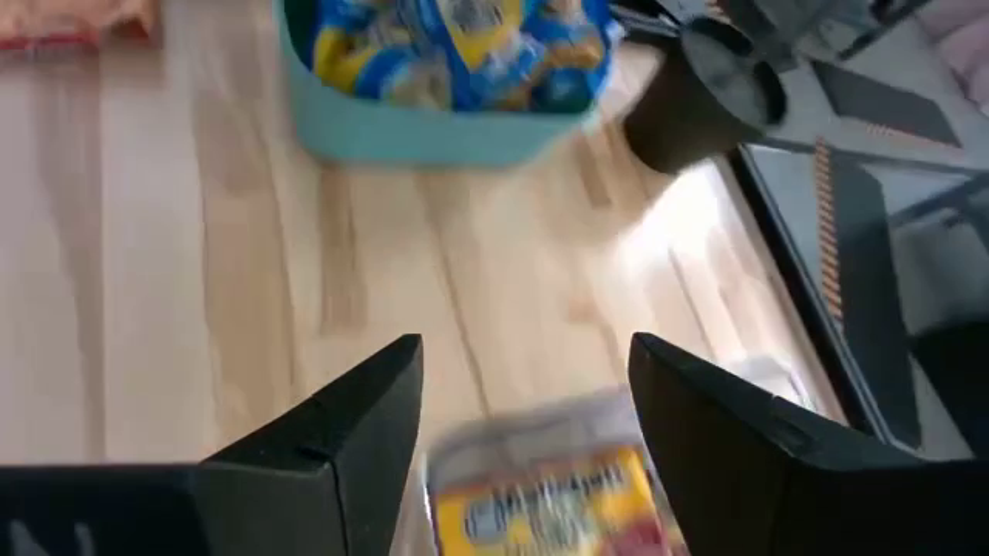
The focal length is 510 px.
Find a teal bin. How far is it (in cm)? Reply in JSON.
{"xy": [351, 130], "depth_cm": 27.9}
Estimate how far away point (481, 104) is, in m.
0.29
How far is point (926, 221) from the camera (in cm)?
256.6
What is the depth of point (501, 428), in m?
0.30
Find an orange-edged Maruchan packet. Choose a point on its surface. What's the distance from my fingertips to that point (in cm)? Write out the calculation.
Where the fingertips would meet: pixel (542, 361), depth ≈ 10.9 cm
Orange-edged Maruchan packet: pixel (572, 508), depth ≈ 25.5 cm
Forward = object depth - fingertip depth = 25.5 - 10.9 = 14.6 cm
Right of the fingertips ≈ 3.0 cm
Down from the fingertips ≈ 10.0 cm
Straight-line distance = √(forward² + right² + down²) = √(14.6² + 3.0² + 10.0²) = 17.9 cm
